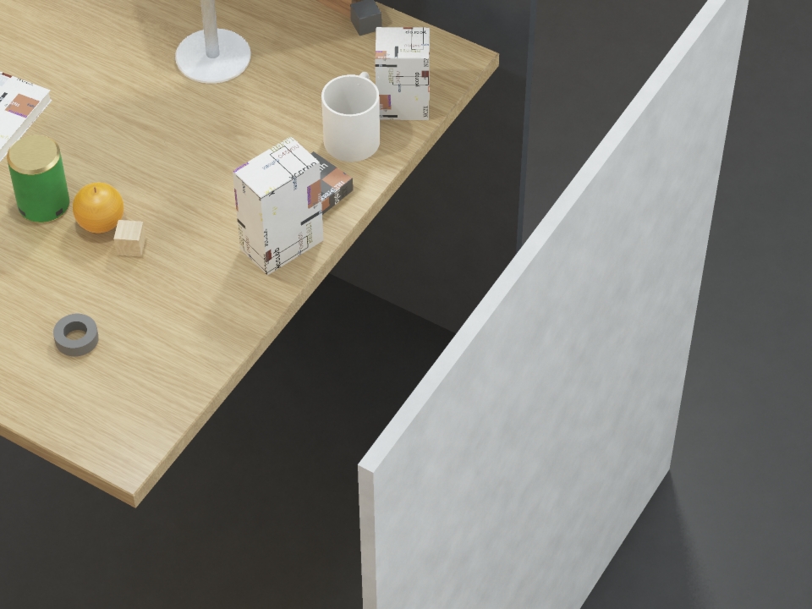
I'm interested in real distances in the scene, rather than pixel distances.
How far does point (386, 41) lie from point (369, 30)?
0.634 ft

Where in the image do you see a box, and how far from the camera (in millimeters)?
(403,73), 3015 millimeters

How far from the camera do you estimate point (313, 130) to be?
3079mm

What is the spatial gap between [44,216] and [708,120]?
3.090ft

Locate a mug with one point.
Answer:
(351, 117)

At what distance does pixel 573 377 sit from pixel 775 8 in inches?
72.83

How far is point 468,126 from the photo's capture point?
11.383ft

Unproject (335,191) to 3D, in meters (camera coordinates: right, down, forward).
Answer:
(-0.100, -0.160, 2.968)

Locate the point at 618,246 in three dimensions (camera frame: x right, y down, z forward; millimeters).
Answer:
(283, -77, 2783)

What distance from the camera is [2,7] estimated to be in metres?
3.25

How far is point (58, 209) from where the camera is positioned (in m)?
2.96

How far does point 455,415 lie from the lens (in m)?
2.45

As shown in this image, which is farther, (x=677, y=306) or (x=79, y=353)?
(x=677, y=306)

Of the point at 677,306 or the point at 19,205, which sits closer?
the point at 19,205

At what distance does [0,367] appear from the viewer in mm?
2808

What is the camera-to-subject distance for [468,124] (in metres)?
3.47

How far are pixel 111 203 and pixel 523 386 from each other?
662mm

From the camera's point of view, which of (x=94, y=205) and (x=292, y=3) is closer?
(x=94, y=205)

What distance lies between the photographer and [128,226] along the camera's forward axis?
2918 mm
